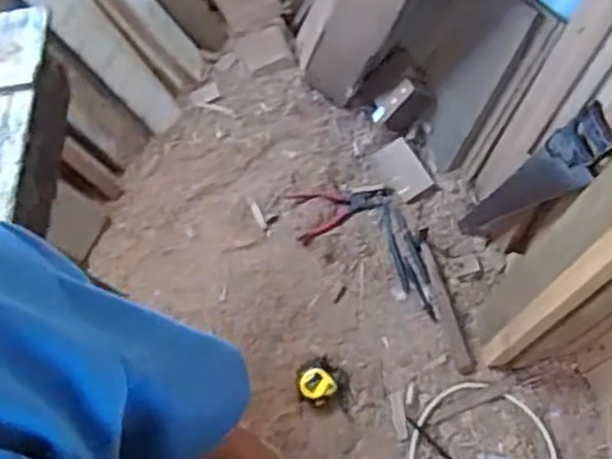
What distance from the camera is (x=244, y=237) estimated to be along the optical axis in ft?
4.991

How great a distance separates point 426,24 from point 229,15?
0.462m

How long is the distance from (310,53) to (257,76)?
0.422ft

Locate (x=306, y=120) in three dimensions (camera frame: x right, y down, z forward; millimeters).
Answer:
(3, -232, 1568)

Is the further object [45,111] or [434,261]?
[434,261]

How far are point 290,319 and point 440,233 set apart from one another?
33.6 centimetres

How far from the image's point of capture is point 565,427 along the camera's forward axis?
1255 millimetres

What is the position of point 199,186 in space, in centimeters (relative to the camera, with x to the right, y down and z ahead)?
(-21.3, -9.0, 156.3)

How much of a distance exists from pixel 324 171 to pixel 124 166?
0.409m

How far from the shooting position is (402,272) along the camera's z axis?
4.742 ft

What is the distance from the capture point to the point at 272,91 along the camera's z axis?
1.603 meters

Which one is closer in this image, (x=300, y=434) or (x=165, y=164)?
(x=300, y=434)

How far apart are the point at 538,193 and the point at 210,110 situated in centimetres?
74.8

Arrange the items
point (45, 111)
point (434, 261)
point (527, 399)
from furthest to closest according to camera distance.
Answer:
point (434, 261) → point (527, 399) → point (45, 111)

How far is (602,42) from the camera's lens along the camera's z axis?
102.9cm

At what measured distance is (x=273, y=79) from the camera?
1.609 metres

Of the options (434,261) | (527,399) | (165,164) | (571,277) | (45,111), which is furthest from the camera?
(165,164)

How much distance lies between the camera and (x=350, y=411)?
1.368 meters

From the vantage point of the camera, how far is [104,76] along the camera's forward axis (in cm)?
150.8

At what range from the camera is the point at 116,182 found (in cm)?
156.8

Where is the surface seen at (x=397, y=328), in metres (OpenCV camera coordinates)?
(0.176, 0.189, 1.409)

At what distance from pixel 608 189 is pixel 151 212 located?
93.6 cm

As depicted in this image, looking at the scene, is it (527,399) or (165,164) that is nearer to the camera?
(527,399)
